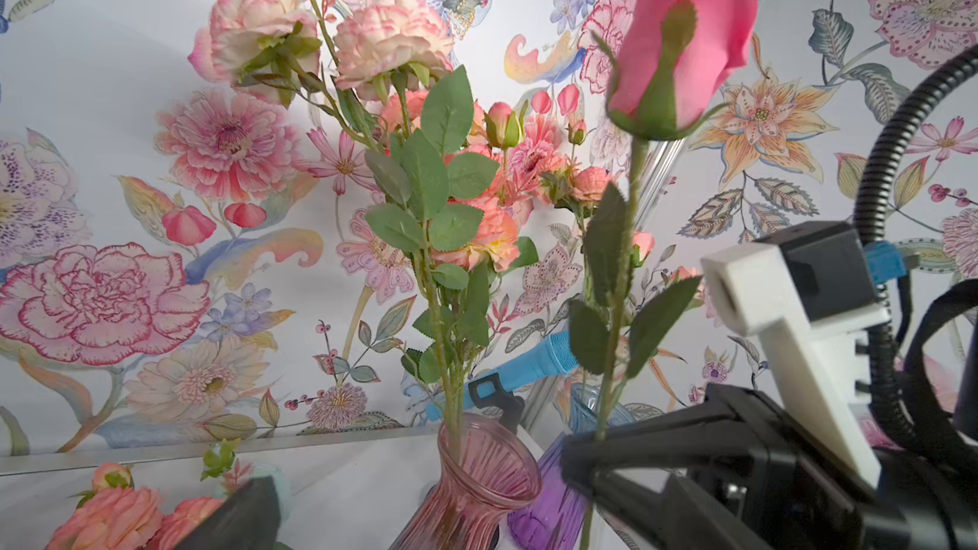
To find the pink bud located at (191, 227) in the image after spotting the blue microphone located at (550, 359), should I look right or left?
left
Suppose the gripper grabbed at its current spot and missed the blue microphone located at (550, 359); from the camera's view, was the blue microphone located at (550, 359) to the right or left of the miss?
right
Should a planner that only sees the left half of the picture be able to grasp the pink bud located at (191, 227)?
yes
